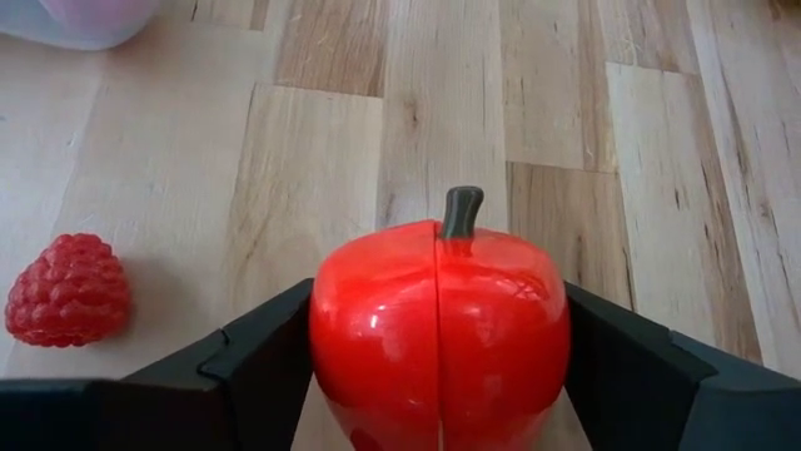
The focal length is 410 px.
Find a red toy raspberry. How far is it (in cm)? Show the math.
Location: (69, 291)
Endpoints: (68, 233), (68, 346)
Apparent size = 346 - 233 = 113 px
Physical size: about 2.7 cm
Depth = focal length * physical size / apparent size = 410 * 2.7 / 113 = 9.8 cm
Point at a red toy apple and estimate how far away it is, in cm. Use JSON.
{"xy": [437, 332], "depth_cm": 6.9}
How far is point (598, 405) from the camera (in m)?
0.081
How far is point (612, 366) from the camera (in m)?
0.076
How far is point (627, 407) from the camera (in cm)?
7.3
